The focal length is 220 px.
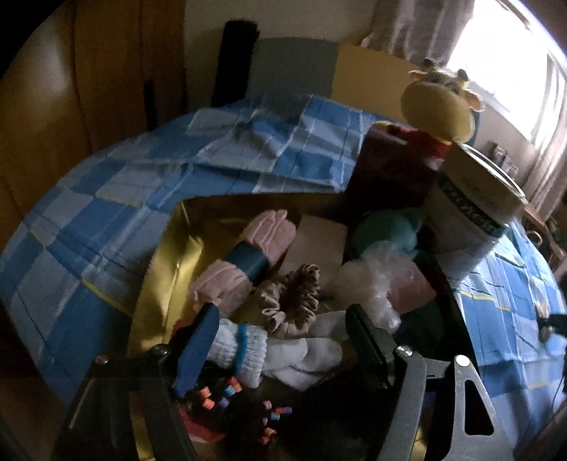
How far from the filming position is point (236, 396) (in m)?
0.122

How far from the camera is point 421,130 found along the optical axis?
0.745 feet

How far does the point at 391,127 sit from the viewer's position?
0.278m

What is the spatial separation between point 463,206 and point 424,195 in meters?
0.071

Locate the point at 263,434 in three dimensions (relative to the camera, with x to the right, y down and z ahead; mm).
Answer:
(-12, 123, 104)

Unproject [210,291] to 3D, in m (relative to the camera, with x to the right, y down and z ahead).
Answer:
(-0.057, 0.036, 0.168)

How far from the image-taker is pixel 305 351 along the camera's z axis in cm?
14.7

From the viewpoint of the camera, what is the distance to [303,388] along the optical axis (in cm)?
13.9

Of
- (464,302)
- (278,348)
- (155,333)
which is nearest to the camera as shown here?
(278,348)

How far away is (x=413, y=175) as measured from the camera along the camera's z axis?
0.761 ft

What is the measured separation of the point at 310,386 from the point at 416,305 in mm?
122

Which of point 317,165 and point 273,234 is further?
point 317,165

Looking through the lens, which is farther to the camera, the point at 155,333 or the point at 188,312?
the point at 188,312

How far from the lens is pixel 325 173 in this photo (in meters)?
0.372

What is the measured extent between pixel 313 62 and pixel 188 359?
1018 mm

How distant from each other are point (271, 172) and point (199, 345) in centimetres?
33.7

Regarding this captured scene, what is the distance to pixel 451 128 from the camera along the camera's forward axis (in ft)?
0.578
